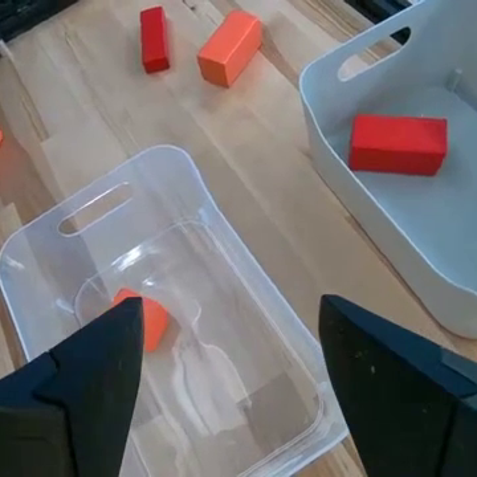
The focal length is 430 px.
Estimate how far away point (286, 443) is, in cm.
26.0
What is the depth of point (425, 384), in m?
0.065
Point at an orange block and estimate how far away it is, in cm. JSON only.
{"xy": [154, 322], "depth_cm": 29.0}
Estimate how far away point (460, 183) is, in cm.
30.3
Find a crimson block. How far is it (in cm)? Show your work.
Pixel: (398, 141)
Edge pixels: (396, 174), (399, 117)
Apparent size = √((399 - 396)² + (174 - 117)²) = 57 px
True size ≈ 4.0 cm
Distance = focal length · true size / apparent size = 430 · 4.0 / 57 = 30.2 cm
